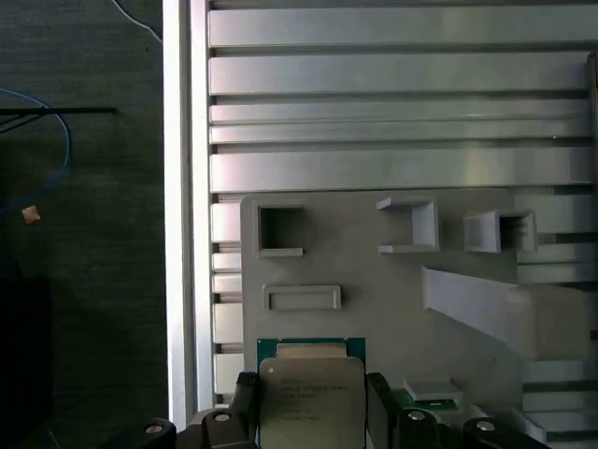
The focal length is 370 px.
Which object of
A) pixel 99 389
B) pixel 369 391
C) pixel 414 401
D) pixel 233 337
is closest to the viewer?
pixel 369 391

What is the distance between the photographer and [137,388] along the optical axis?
3.665 feet

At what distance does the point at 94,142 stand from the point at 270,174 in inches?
42.16

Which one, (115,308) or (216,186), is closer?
(216,186)

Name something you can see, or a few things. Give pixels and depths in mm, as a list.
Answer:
- grey holder plate [374,280]: 289 mm
- cpu [314,403]: 142 mm

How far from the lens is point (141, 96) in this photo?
3.759 ft

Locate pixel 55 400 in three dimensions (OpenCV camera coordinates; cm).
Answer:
(-74.3, 52.3, 111.2)

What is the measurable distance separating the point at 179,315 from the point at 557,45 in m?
0.381

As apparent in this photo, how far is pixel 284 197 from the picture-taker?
29.3cm

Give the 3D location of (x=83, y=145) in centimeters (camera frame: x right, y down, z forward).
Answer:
(-67.4, -26.1, 114.3)

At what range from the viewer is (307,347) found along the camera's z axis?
6.09 inches

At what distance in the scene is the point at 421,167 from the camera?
0.298 metres

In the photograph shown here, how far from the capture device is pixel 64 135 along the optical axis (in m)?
1.144

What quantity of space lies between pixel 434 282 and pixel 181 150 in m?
0.221

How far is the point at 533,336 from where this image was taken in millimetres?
151

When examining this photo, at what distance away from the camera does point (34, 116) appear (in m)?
1.028

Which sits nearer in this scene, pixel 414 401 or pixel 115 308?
pixel 414 401

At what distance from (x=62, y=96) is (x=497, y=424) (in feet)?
4.593
